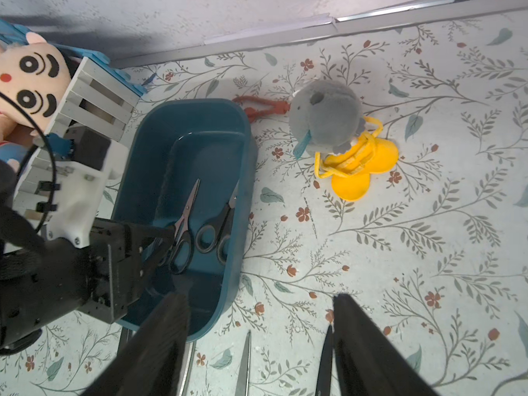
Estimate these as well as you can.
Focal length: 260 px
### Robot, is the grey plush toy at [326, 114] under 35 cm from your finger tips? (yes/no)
yes

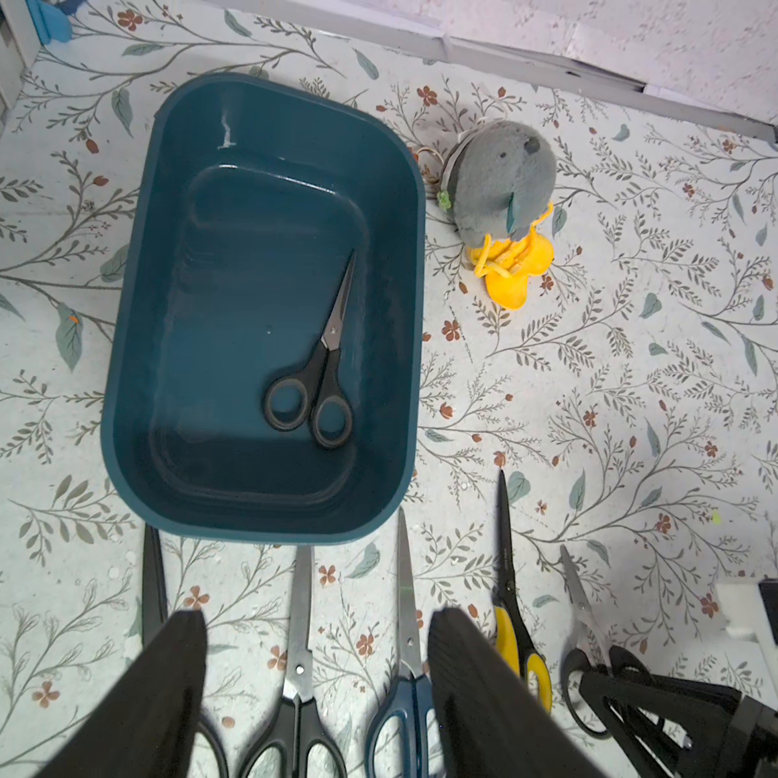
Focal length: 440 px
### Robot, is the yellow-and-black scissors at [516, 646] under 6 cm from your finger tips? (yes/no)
yes

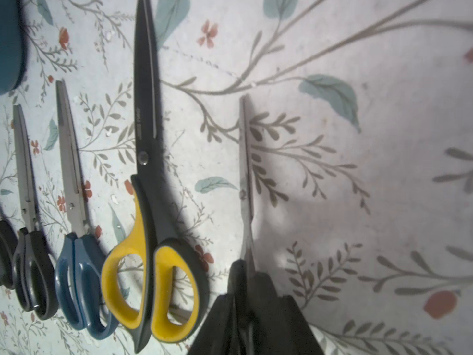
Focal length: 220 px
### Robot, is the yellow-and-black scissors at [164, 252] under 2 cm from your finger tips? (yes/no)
no

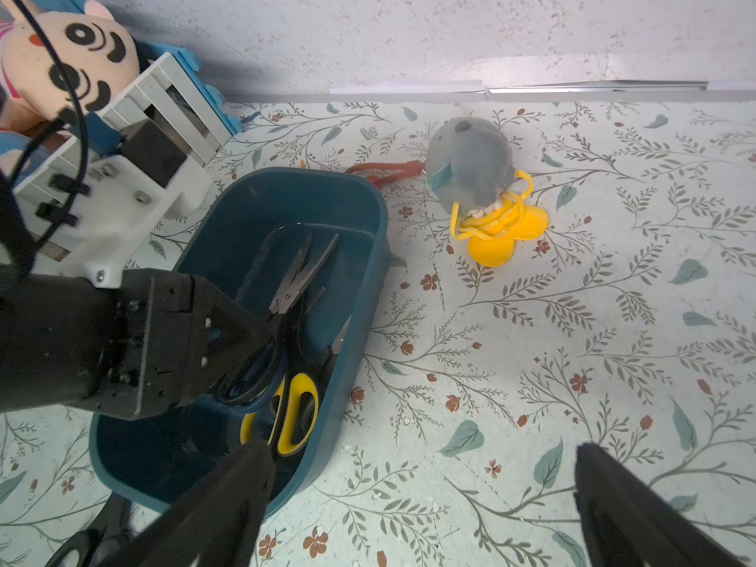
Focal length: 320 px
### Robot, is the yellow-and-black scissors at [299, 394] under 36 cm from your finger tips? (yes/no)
yes

